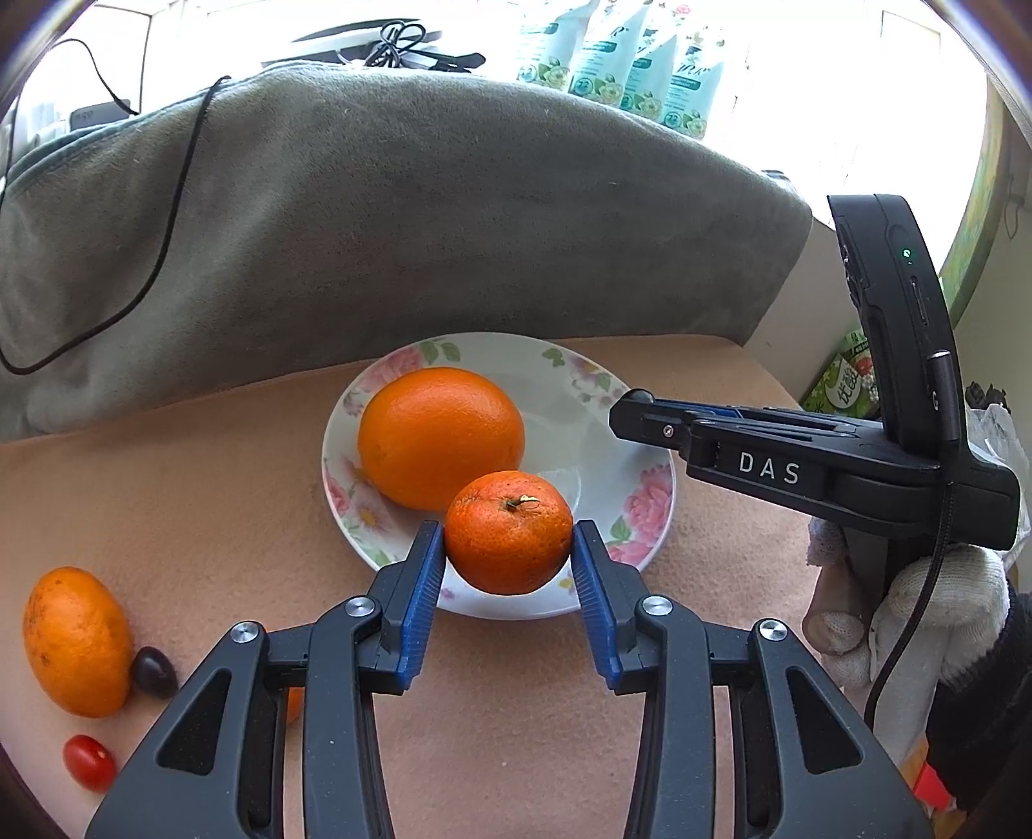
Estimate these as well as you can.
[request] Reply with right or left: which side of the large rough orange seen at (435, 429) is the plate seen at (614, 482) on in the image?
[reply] right
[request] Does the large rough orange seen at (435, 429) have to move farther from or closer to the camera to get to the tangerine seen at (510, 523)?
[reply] closer
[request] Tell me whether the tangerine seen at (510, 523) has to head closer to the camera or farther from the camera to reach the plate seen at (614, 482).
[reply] farther
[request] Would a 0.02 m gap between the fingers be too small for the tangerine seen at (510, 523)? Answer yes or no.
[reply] yes
